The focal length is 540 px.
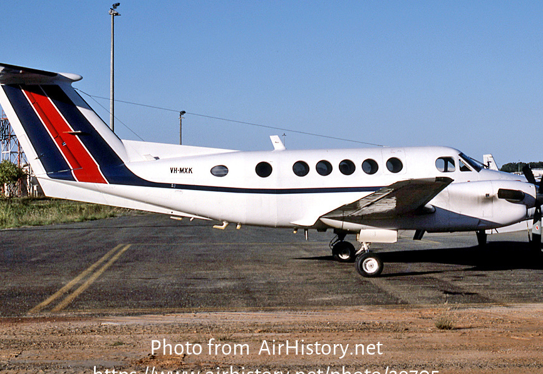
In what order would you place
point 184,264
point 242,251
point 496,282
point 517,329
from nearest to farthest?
point 517,329, point 496,282, point 184,264, point 242,251

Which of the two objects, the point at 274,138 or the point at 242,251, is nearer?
the point at 274,138

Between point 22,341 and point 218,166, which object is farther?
point 218,166

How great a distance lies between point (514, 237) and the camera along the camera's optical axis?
2325 cm

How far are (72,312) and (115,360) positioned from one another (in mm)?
3278

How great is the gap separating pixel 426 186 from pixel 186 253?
28.6ft

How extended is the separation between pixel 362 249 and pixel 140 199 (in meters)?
5.84

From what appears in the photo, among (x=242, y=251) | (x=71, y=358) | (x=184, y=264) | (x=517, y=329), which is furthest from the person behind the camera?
(x=242, y=251)

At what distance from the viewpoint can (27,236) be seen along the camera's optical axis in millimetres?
24100

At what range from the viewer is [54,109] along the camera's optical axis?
1382cm

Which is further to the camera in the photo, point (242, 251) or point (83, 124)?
point (242, 251)

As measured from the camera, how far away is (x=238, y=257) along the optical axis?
16510 millimetres

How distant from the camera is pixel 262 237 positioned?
23767mm

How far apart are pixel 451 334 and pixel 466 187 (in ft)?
22.5

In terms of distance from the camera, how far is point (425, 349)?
682 centimetres

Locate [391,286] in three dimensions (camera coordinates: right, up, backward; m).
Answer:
(2.60, -2.15, -11.76)

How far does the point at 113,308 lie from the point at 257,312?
8.56 ft

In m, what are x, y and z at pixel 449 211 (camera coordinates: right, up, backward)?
(4.48, -0.61, -13.66)

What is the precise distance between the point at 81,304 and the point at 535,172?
45417 mm

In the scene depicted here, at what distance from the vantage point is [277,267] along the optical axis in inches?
572

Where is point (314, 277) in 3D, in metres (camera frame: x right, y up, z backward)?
(1.03, -2.17, -12.98)

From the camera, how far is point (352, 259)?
15605 mm

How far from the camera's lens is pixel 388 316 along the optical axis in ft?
29.0
